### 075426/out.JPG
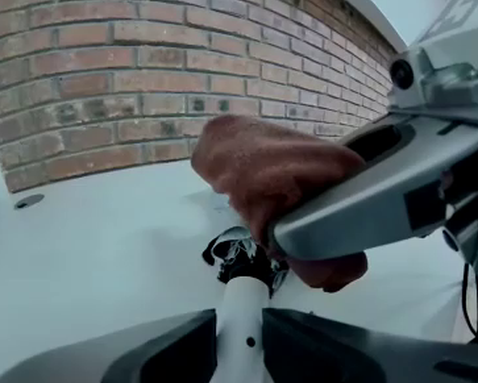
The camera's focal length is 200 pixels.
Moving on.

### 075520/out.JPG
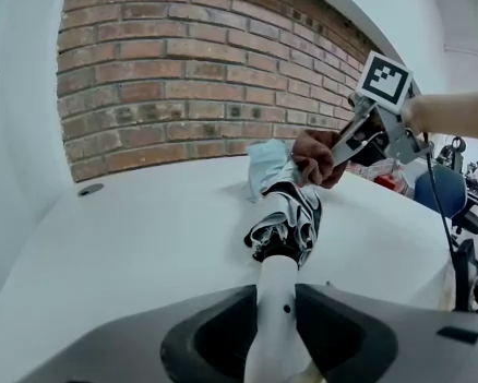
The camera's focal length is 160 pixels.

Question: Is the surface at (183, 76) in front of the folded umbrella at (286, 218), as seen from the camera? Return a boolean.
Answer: False

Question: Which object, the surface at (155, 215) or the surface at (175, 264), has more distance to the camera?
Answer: surface at (155, 215)

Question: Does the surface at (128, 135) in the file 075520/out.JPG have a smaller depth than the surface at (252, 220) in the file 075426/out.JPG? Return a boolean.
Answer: False

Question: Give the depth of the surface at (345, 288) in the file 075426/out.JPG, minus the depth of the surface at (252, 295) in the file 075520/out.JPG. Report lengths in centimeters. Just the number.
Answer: 7.0

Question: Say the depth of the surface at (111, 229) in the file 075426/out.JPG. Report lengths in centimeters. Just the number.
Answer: 23.3

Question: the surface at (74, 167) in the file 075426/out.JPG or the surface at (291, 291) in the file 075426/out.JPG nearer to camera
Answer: surface at (291, 291) in the file 075426/out.JPG

